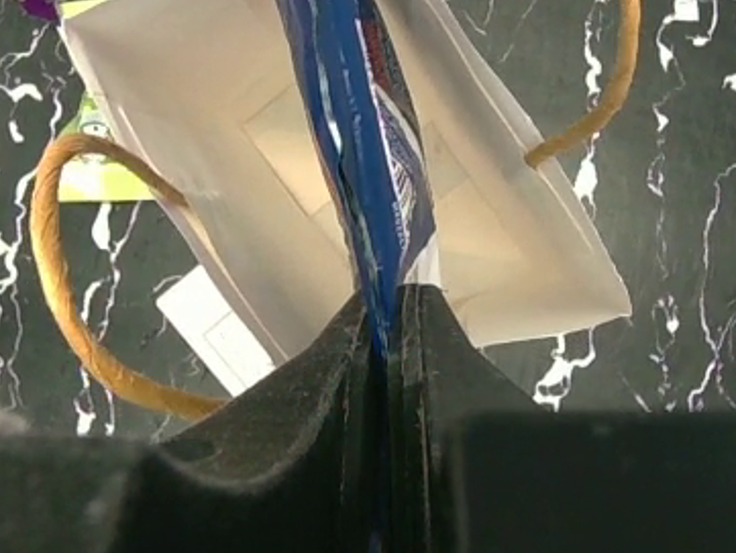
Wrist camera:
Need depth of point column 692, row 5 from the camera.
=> 395 mm.
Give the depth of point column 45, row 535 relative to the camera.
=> 32 mm.
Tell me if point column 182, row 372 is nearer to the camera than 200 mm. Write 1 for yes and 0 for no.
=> 0
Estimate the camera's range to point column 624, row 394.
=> 404 mm.
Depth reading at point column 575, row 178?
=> 403 mm.
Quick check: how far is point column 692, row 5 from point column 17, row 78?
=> 348 mm.
